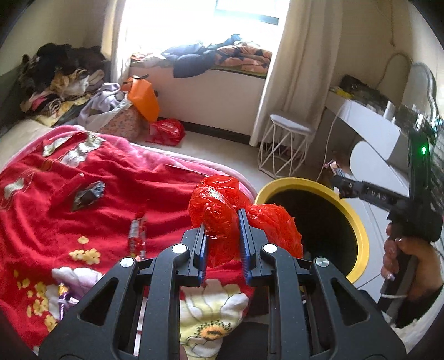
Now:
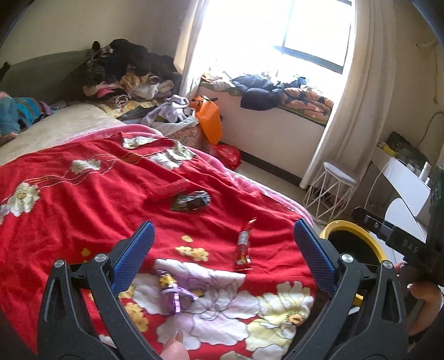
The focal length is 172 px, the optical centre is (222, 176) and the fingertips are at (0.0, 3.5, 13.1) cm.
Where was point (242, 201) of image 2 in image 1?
[138, 182]
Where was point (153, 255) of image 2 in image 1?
[50, 265]
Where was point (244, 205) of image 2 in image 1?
[141, 186]
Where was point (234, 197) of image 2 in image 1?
[130, 178]
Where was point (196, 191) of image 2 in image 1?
[92, 182]
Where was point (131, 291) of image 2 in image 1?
[47, 303]
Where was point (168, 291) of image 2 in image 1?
[58, 302]
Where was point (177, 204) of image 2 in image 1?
[75, 203]
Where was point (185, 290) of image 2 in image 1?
[74, 300]
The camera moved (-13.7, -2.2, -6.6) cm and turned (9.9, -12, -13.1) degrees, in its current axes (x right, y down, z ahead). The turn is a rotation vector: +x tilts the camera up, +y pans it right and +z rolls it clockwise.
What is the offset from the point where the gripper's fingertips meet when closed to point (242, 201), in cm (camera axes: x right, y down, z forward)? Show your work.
Same point in image 1: (138, 182)
Lens distortion: too large to triangulate
Depth: about 37.1 cm
Right of the camera: about 4.5 cm
Down from the camera: about 5.6 cm
From the fingertips = (right, down, depth) - fingertips = (4.5, 5.6, 37.1) - (0.0, 3.5, 13.1) = (4.5, 2.1, 24.0) cm
Would closing now pinch that exact spot? no
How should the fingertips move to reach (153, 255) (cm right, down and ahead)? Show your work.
Same point in image 1: (50, 265)
Lens distortion: too large to triangulate
Depth: about 21.6 cm
Right of the camera: about -10.1 cm
Down from the camera: about 11.6 cm
From the fingertips = (right, down, depth) - fingertips = (-10.1, 11.6, 21.6) - (0.0, 3.5, 13.1) = (-10.1, 8.1, 8.5) cm
Would closing now pinch that exact spot? no
